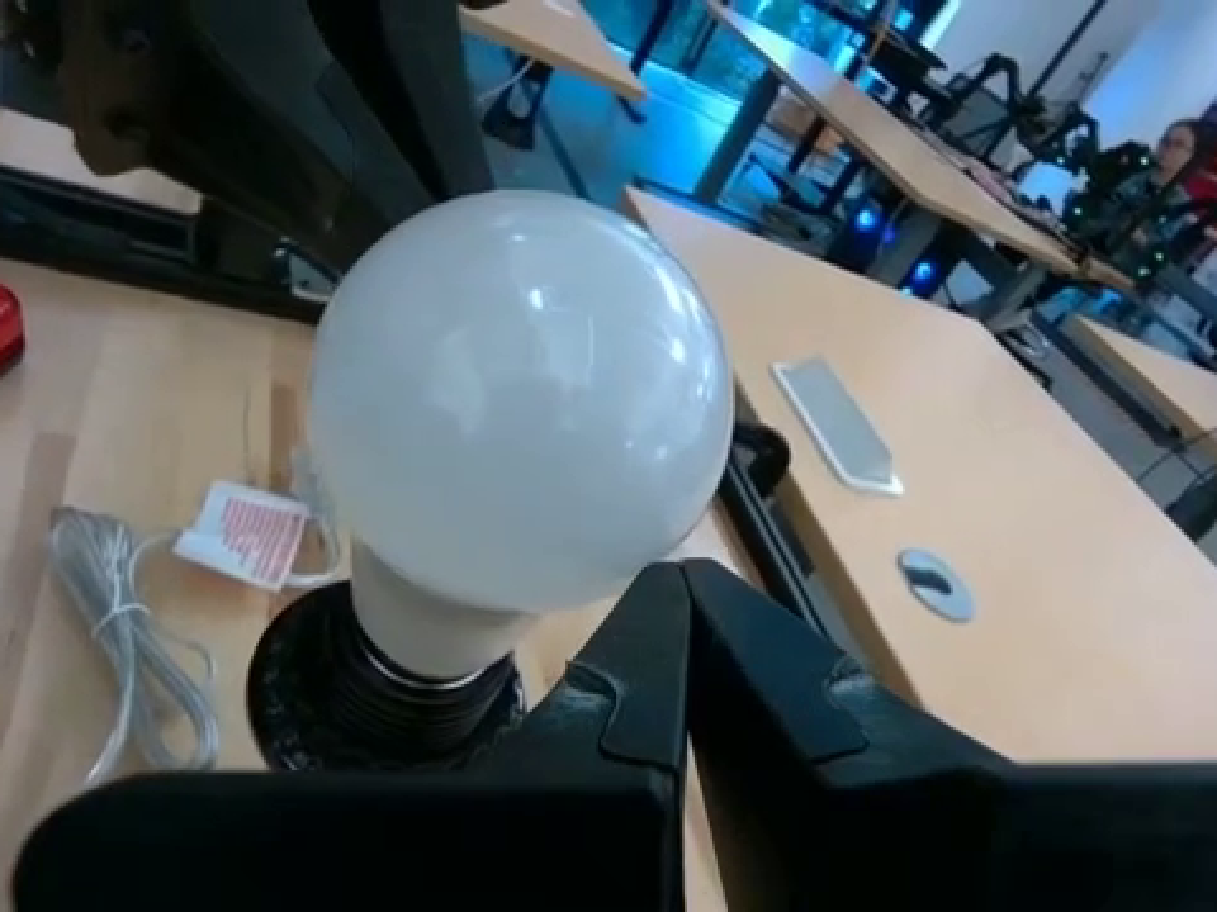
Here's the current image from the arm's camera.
Input: is the small red-and-white tag at pixel x=252, y=535 more than 4 cm across
Yes or no?
Output: Yes
Input: To get to the small red-and-white tag at pixel x=252, y=535, which way along the depth axis does the black socket at pixel x=379, y=682 move, closer to the camera or farther from it?
Output: farther
Input: hey, quick one: which side does the black socket at pixel x=379, y=682 need to scoot toward to be centred horizontally in the picture?
Output: right
